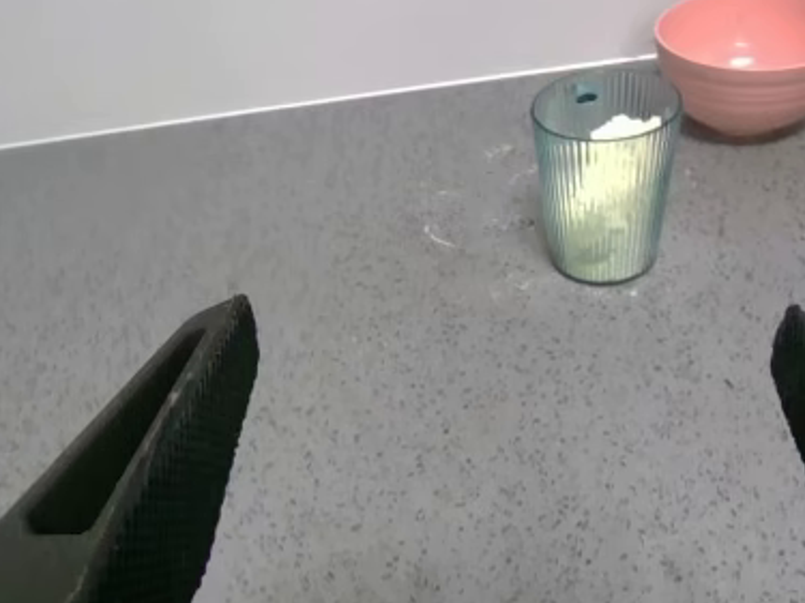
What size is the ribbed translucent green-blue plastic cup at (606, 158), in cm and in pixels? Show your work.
Physical size ≈ 12.8 cm
Edge pixels: (606, 71), (606, 282)
Apparent size = 282 - 71 = 211 px
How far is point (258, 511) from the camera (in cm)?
36.7
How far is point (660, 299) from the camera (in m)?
0.432
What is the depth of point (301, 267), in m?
0.510
